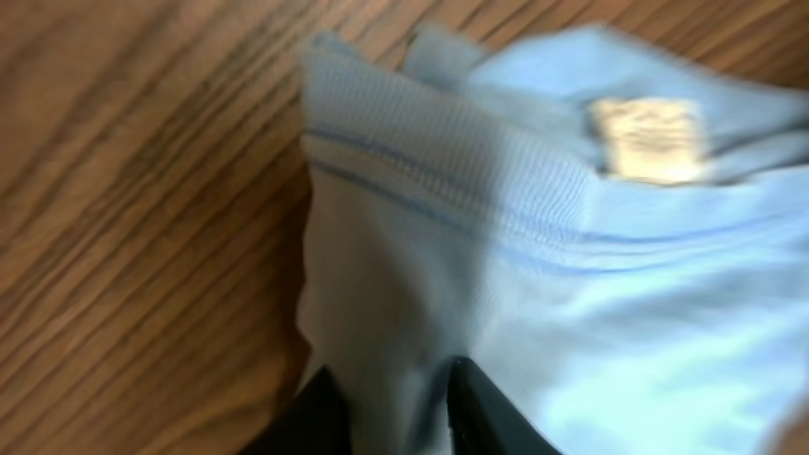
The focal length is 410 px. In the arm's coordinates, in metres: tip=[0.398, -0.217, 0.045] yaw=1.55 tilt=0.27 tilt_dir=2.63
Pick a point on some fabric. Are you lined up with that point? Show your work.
Fabric: at (616, 290)
Spot straight below the gripper: (384, 292)
Gap right in the picture ≈ 0.082 m
Gap up in the picture ≈ 0.002 m
Picture right, in the arm's axes = (cos(yaw), sin(yaw)) = (cos(1.55), sin(1.55)) = (0.021, 1.000)
Picture up, in the arm's axes = (-sin(yaw), cos(yaw)) = (-1.000, 0.021)
Move = gap right × picture right + gap up × picture up = 0.082 × (0.021, 1.000) + 0.002 × (-1.000, 0.021) = (0.000, 0.082) m
Target = tip + move = (0.398, -0.217) + (0.000, 0.082) = (0.398, -0.135) m
Length of the move = √(0.000² + 0.082²) = 0.082 m
Lined up (within 0.02 m)? 0.082 ≥ 0.02, so no
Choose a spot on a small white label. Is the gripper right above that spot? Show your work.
Small white label: at (650, 125)
Spot straight below the gripper: (384, 292)
Gap right in the picture ≈ 0.089 m
Gap up in the picture ≈ 0.059 m
Picture right, in the arm's axes = (cos(yaw), sin(yaw)) = (cos(1.55), sin(1.55)) = (0.021, 1.000)
Picture up, in the arm's axes = (-sin(yaw), cos(yaw)) = (-1.000, 0.021)
Move = gap right × picture right + gap up × picture up = 0.089 × (0.021, 1.000) + 0.059 × (-1.000, 0.021) = (-0.057, 0.090) m
Target = tip + move = (0.398, -0.217) + (-0.057, 0.090) = (0.341, -0.127) m
Length of the move = √((-0.057)² + 0.090²) = 0.107 m
Lined up (within 0.02 m)? 0.107 ≥ 0.02, so no
